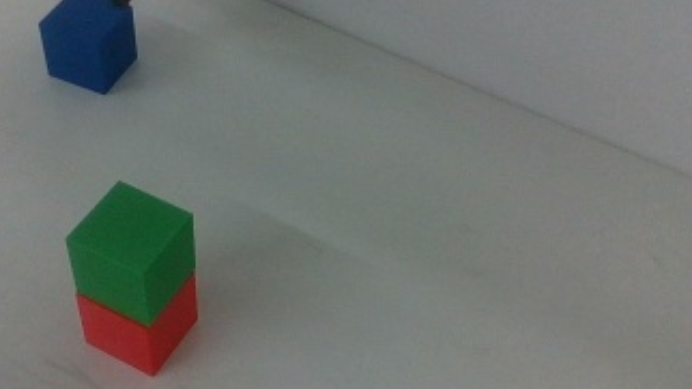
Prompt: Does a 200 mm opening suffice to grasp the green cube at pixel (127,243) across its width?
Options: Yes | No
Response: Yes

Prompt: Need the farther of the green cube at pixel (127,243) and the blue cube at pixel (91,24) from the camera.
Options: the blue cube | the green cube
Response: the blue cube

